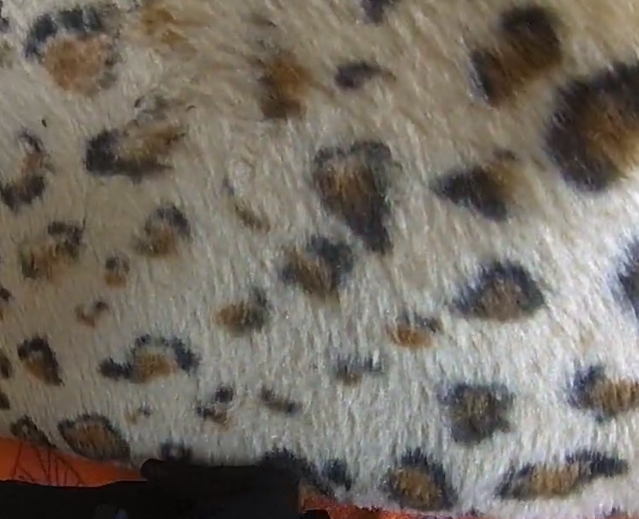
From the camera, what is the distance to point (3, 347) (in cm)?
12.9

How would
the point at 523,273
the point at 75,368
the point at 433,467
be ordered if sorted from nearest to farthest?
1. the point at 523,273
2. the point at 433,467
3. the point at 75,368

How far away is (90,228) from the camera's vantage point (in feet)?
0.338

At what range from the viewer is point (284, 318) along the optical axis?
97mm

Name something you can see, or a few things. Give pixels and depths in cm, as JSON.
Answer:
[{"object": "leopard cushion", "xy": [267, 129], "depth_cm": 8.5}]

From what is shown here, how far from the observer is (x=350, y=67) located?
0.074m

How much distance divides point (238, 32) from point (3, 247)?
0.079 metres

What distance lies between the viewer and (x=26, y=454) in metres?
0.159

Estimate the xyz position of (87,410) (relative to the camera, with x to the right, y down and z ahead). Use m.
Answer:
(-0.060, 0.038, 0.125)

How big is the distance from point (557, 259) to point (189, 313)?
70 mm

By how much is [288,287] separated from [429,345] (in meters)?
0.027

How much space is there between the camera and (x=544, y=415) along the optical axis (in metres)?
0.086

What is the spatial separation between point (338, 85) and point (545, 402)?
6.1 cm

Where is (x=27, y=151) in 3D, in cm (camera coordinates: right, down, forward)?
(-6.0, -2.6, 9.9)

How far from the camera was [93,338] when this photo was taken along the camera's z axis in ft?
0.379

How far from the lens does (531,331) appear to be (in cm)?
8.0

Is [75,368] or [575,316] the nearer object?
[575,316]

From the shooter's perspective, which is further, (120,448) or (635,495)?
(120,448)
